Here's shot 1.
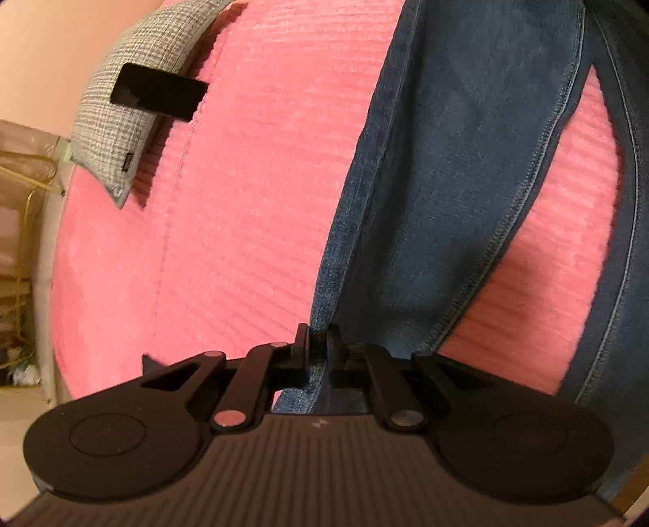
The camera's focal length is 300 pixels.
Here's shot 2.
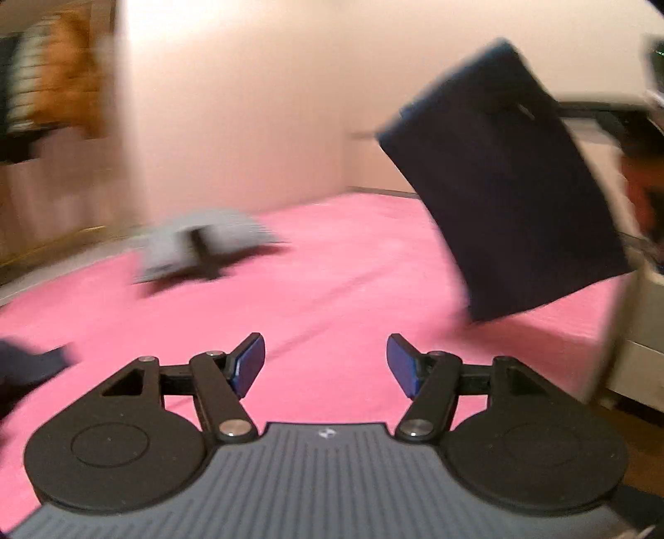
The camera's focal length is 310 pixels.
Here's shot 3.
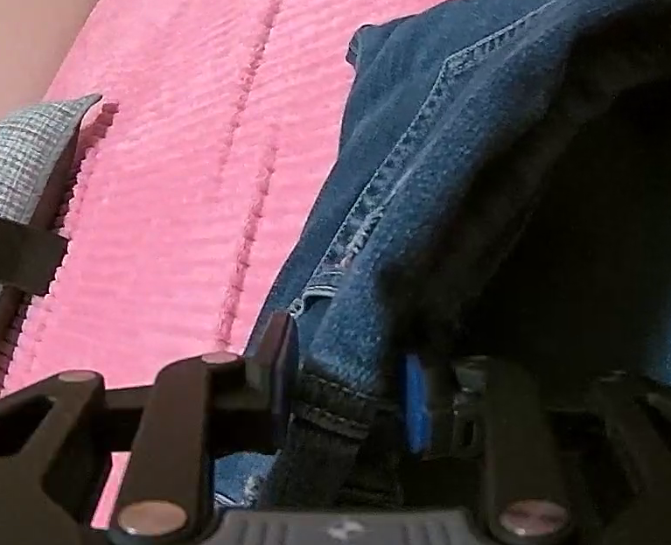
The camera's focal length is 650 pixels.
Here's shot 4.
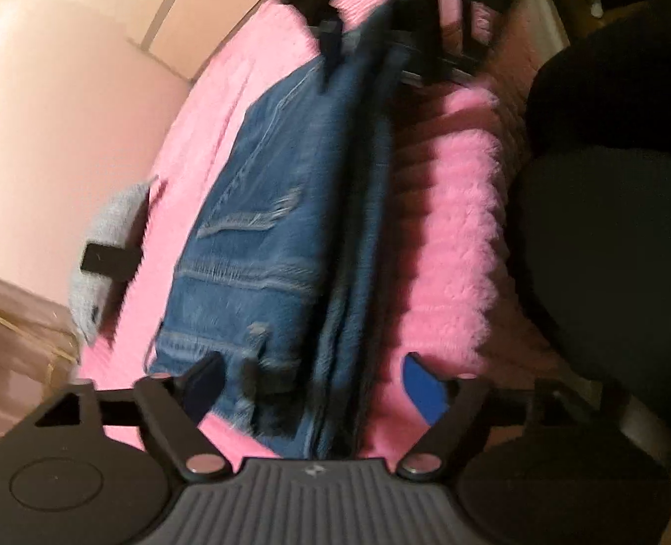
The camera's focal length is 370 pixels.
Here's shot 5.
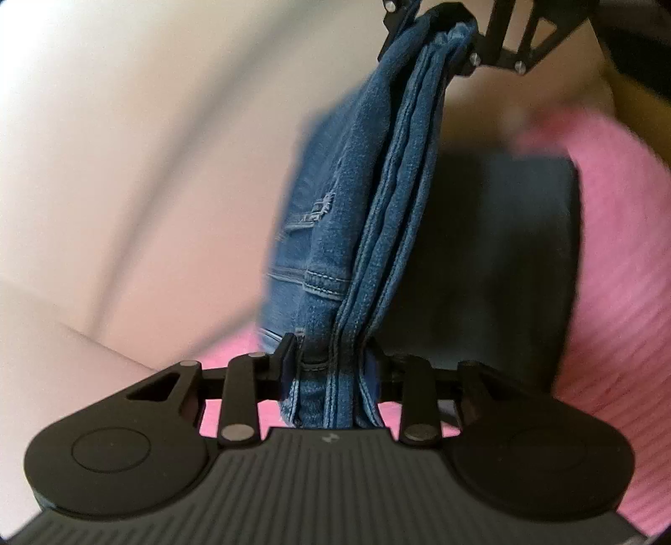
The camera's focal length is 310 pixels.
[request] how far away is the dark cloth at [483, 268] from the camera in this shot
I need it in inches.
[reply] Roughly 12.2 in.
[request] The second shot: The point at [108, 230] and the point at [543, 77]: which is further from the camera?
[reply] I'd go with the point at [108, 230].
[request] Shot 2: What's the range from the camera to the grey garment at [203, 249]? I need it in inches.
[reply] It's about 30.8 in away.
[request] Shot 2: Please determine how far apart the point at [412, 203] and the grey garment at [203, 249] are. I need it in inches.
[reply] roughly 37.2 in
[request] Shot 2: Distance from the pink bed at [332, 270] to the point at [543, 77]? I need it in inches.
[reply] It comes to 45.5 in.
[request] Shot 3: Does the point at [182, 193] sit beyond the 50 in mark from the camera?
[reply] no
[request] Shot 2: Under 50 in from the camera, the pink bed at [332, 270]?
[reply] yes
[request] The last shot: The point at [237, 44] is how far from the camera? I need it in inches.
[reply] 11.5 in, roughly.
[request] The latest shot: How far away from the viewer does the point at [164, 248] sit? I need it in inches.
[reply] About 21.5 in from the camera.
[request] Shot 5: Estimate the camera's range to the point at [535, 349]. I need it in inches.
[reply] 10.4 in, roughly.
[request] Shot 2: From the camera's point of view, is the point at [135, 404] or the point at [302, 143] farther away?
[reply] The farther one is the point at [302, 143].
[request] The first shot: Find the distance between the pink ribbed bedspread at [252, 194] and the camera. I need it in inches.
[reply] About 12.0 in.
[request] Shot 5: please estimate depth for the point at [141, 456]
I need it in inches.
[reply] Approximately 1.9 in.
